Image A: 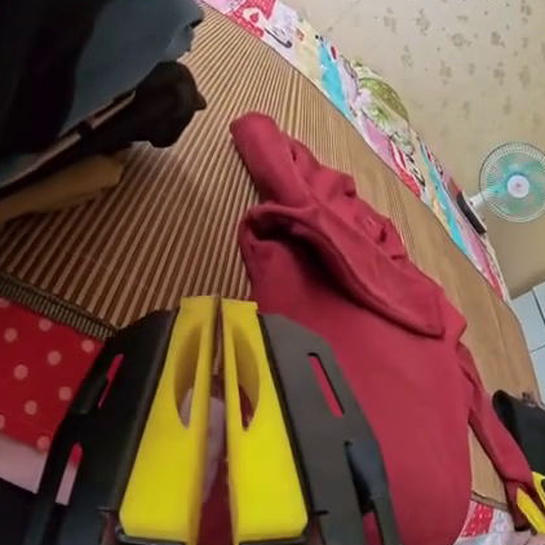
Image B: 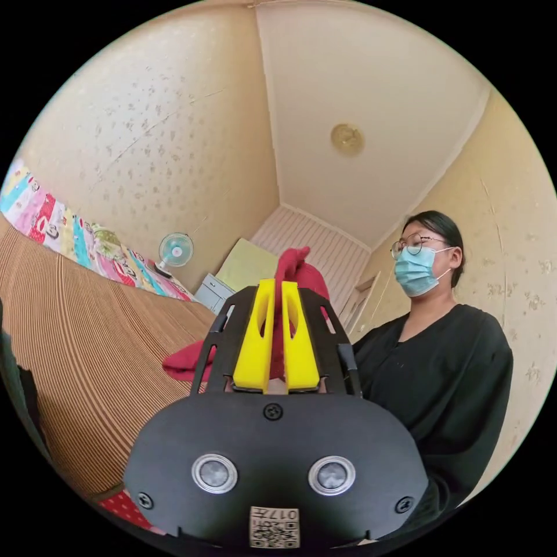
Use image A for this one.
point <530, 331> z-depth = 2.74 metres
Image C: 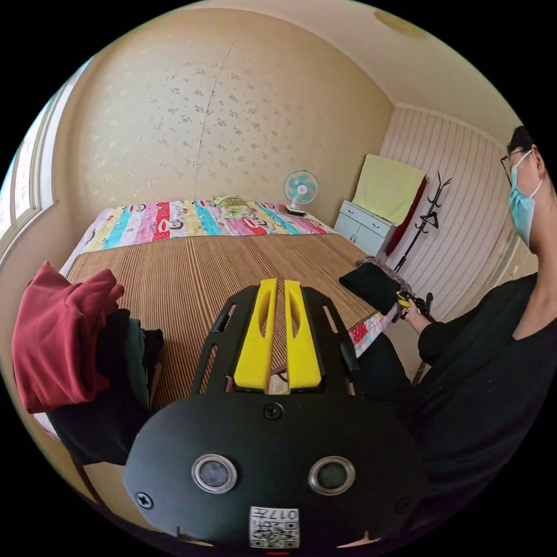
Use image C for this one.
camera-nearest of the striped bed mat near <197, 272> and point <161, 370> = point <161, 370>
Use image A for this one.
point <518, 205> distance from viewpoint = 1.98 metres
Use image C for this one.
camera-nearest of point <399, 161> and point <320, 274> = point <320, 274>
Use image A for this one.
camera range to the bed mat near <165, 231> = 0.39 metres
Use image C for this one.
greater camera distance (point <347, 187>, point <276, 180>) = point <347, 187>
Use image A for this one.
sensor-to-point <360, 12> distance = 1.77 metres
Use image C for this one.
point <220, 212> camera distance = 1.61 metres
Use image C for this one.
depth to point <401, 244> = 2.66 metres
